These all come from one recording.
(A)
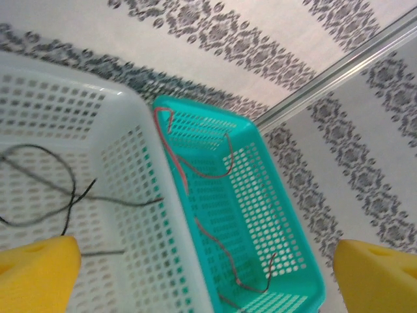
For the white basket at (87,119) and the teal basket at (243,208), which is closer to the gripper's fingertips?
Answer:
white basket
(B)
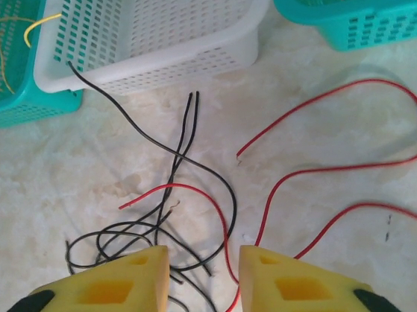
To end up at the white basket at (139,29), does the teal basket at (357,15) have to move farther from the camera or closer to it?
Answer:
farther
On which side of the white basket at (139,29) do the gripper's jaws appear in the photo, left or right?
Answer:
right
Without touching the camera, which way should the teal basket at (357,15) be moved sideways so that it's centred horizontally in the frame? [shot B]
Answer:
left
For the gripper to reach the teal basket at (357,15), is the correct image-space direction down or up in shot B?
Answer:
up
